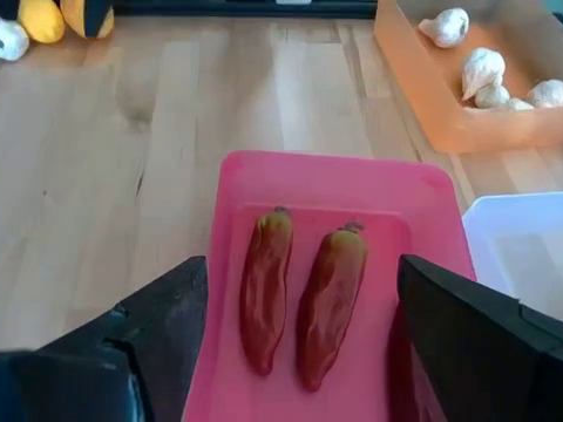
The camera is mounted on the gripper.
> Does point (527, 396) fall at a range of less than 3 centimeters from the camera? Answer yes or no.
No
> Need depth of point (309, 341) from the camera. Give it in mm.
About 271 millimeters
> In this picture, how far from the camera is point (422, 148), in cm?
About 42.1 centimeters
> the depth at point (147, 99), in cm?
About 42.7 centimeters
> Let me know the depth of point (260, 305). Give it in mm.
About 281 millimeters
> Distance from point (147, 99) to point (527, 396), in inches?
About 17.4 inches
